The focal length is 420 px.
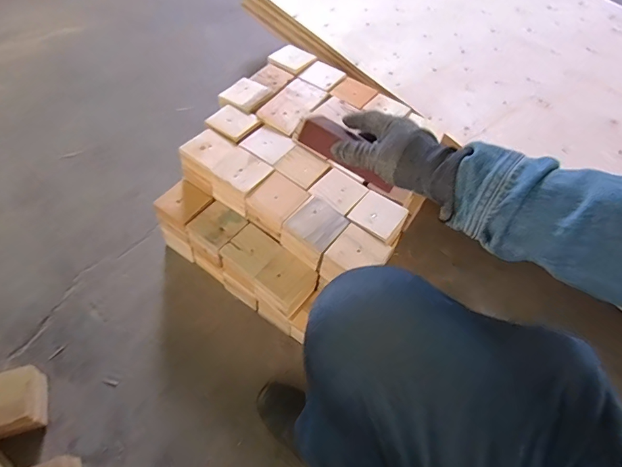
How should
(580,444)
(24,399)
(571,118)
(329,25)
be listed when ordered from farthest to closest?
(329,25), (571,118), (24,399), (580,444)

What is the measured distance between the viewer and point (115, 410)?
2.660 feet

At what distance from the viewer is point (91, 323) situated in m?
0.898

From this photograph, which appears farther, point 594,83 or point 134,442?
point 594,83

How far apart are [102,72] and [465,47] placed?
1.197 metres

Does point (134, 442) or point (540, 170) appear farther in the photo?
point (134, 442)

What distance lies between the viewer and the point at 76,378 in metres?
0.834

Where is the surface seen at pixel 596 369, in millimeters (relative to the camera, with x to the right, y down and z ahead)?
(291, 139, 425)

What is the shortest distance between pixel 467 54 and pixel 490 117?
0.914 feet

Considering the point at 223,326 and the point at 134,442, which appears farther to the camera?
the point at 223,326

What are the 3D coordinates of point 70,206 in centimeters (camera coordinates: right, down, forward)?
(-60.5, -6.9, 104.6)

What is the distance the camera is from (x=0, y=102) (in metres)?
1.236

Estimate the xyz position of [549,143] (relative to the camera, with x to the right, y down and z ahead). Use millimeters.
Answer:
(618, -233, 1077)

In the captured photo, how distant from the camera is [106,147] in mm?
1150

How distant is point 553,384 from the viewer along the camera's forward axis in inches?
15.33

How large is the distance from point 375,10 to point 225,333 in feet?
3.611

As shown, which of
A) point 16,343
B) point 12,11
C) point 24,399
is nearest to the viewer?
point 24,399

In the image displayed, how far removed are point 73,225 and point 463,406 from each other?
3.211 ft

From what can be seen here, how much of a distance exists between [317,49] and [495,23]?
600mm

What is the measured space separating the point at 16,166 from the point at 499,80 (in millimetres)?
1366

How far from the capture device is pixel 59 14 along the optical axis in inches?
57.06

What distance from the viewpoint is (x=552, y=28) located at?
137.9 cm

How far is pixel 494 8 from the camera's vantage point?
1407 mm
